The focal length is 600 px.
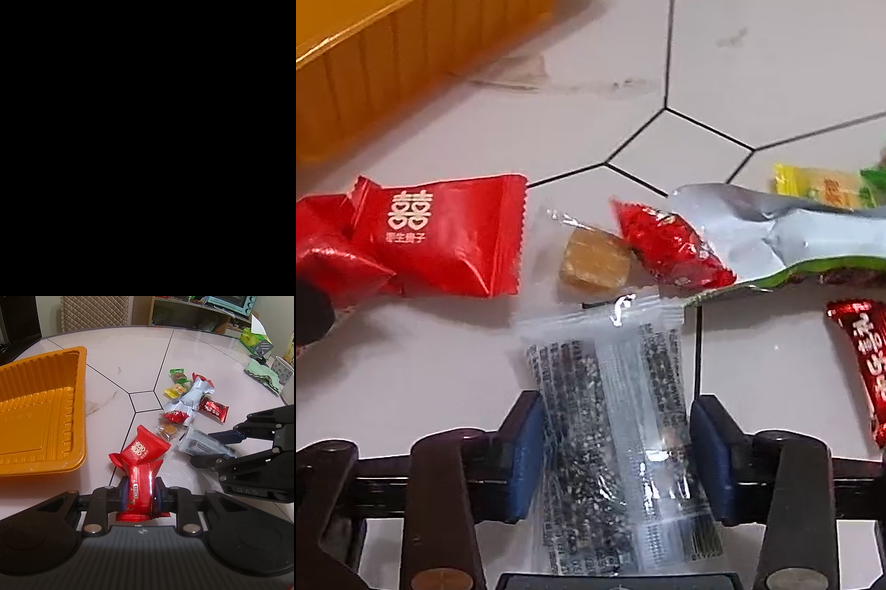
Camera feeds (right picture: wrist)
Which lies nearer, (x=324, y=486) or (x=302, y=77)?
(x=324, y=486)

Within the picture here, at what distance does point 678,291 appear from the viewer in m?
0.193

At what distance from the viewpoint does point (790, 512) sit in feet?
0.239

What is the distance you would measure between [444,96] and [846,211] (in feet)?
0.600

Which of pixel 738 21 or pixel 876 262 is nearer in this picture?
pixel 876 262

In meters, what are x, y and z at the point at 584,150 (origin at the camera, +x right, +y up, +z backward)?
(-0.003, 0.059, -0.242)

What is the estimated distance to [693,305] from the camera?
198mm

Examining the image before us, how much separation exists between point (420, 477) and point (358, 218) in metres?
0.119

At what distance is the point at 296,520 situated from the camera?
0.067m

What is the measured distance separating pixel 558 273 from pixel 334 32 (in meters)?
0.116

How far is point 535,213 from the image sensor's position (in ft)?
0.731

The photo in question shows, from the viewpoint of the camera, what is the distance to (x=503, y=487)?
9.1 cm

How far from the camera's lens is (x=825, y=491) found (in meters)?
0.077

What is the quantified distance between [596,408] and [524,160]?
5.15 inches

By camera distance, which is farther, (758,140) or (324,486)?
(758,140)

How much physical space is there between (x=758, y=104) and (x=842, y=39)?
0.092 m

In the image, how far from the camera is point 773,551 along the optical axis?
65mm

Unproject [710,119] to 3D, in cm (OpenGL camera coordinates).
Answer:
(5.2, 7.7, -25.4)

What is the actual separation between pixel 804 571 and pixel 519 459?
51 millimetres

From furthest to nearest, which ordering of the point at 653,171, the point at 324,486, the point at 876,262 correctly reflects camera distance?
the point at 653,171
the point at 876,262
the point at 324,486

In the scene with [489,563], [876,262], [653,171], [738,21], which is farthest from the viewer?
[738,21]

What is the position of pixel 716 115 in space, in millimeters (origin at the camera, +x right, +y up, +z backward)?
(55, 79, -255)

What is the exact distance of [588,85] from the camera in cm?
26.7
